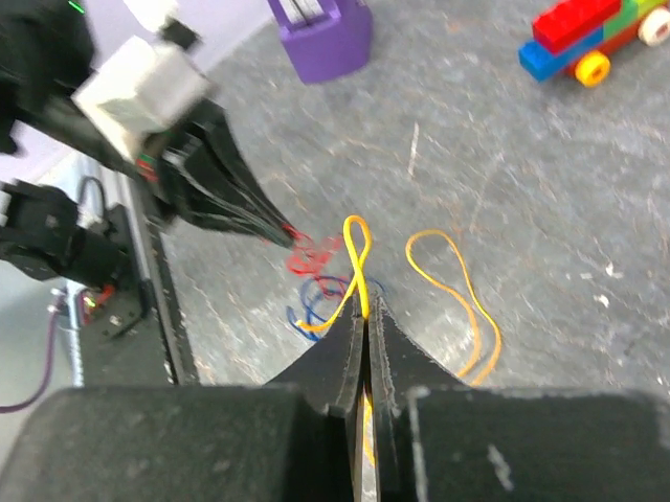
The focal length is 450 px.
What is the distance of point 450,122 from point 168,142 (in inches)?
11.29

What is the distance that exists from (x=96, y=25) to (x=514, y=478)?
0.812 m

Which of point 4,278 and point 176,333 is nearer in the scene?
point 176,333

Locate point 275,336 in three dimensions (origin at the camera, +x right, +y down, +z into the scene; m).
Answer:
(-0.057, 0.084, 0.451)

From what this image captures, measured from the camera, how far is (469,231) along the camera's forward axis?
0.398 metres

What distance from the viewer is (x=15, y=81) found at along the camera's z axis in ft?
0.947

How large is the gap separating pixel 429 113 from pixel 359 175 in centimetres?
9.9

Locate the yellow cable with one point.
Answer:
(354, 243)

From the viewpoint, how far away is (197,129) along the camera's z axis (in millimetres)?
294

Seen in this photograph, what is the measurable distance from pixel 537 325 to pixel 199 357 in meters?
0.337

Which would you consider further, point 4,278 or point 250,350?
point 4,278

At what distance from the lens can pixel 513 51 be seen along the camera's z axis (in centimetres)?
45.5

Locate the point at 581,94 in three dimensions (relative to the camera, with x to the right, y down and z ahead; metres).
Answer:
(0.228, -0.145, 0.399)

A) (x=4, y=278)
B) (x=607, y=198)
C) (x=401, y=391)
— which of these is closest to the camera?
(x=401, y=391)

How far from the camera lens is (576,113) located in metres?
0.394

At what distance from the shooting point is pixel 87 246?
54.3 centimetres

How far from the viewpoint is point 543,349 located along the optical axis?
1.087 ft

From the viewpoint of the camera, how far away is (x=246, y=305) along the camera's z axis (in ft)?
1.589
